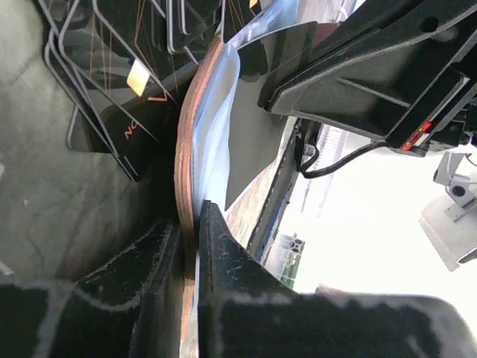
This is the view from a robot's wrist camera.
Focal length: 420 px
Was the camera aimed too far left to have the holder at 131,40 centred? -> no
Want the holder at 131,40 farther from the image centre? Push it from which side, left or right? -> right
